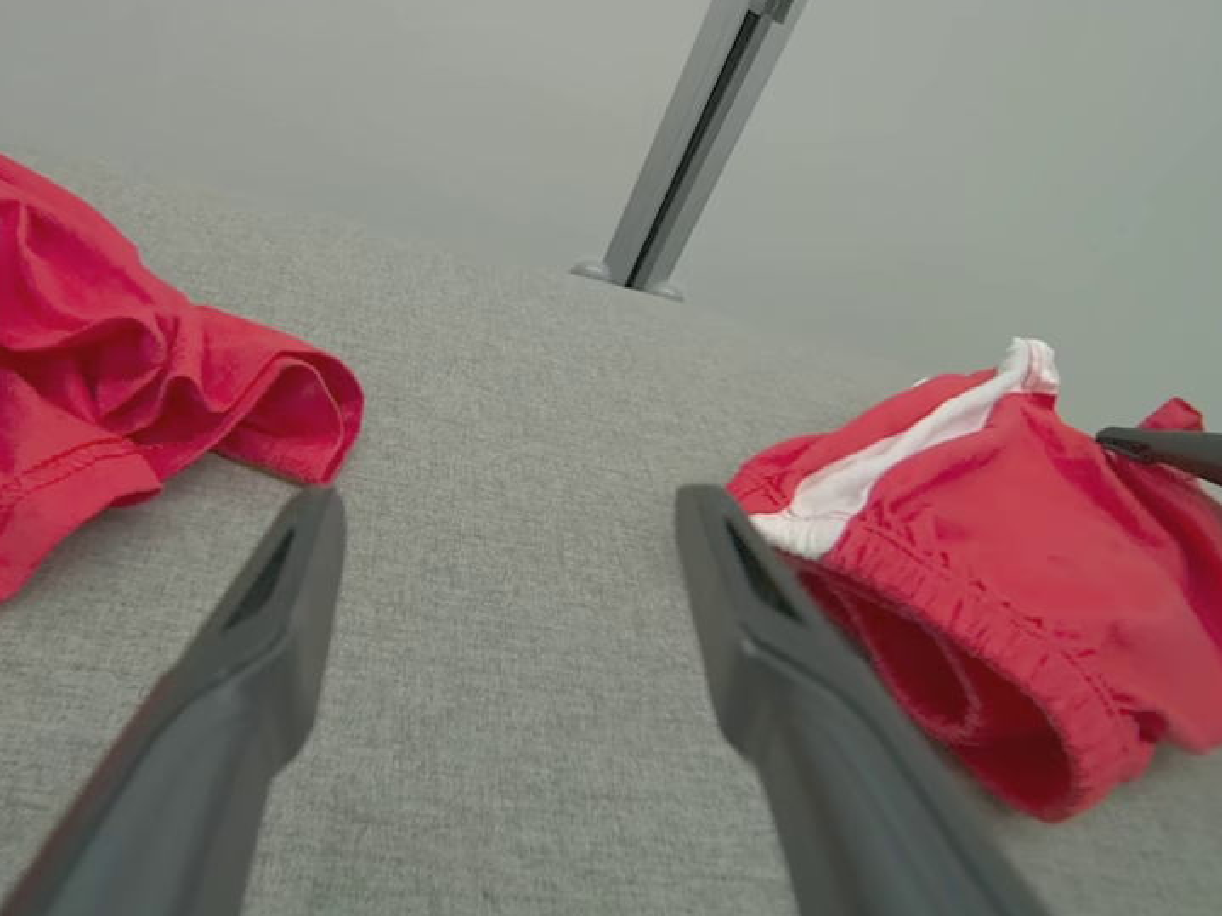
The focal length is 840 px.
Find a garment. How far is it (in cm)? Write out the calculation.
Position in the image: (1032, 570)
Edges: (894, 398), (1181, 745)
Size in pixels = √((1181 - 894)² + (745 - 398)²) = 450 px
Real size ≈ 12.4 cm
Distance = focal length × real size / size in pixels = 840 × 12.4 / 450 = 23.1 cm
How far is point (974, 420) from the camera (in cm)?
27.5
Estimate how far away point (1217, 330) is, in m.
0.833
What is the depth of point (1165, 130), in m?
0.697
